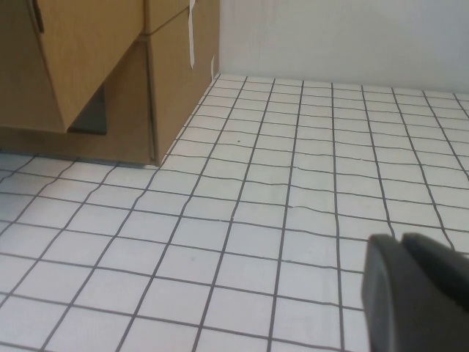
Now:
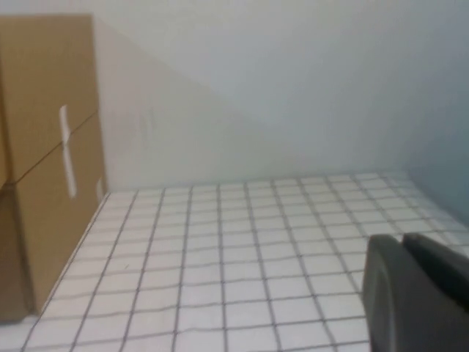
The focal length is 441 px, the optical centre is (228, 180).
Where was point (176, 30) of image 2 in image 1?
out of view
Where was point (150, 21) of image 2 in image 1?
out of view
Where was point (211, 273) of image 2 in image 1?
[323, 163]
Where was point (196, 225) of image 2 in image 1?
[307, 117]
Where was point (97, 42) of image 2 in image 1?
out of view
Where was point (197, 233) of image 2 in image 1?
[308, 125]
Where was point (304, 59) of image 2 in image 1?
out of view
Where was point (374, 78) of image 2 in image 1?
out of view
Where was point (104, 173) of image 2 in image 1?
[219, 51]
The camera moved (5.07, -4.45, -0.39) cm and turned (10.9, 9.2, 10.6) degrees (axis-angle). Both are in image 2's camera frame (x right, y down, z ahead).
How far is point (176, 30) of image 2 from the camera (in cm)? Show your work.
Same point in image 1: out of view, so can't triangulate
Depth by eye ~ 70.6 cm
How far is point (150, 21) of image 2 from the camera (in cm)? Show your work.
Same point in image 1: out of view, so can't triangulate
Depth by eye ~ 69.9 cm
